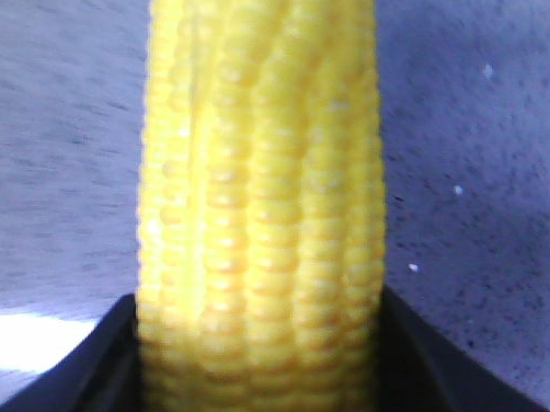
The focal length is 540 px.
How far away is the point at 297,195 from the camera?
88 millimetres

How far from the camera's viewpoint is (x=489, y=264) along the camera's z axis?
23.1cm

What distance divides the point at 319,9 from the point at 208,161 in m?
0.031

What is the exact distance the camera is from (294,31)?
0.087 m

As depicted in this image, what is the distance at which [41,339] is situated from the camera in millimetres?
228

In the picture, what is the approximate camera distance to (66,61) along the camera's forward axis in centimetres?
22.6

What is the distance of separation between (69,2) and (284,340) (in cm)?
19.7

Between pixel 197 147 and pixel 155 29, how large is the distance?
0.082 feet

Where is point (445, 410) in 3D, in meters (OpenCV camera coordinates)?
(0.022, 0.026, 0.072)

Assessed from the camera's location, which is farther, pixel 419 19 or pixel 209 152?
pixel 419 19

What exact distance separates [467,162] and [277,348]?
6.68 inches

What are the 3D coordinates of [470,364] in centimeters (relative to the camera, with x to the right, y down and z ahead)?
(2.9, 2.4, 8.5)

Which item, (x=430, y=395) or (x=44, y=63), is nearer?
(x=430, y=395)

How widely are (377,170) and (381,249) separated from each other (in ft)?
0.047

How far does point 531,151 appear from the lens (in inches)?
9.10

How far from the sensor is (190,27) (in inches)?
3.47

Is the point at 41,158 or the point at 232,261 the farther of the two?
the point at 41,158

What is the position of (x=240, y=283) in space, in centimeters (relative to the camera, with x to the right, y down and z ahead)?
(-0.5, 1.2, 8.6)

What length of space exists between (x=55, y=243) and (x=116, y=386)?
0.542 ft

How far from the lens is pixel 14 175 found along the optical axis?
0.227m

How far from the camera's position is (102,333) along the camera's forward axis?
0.093 m
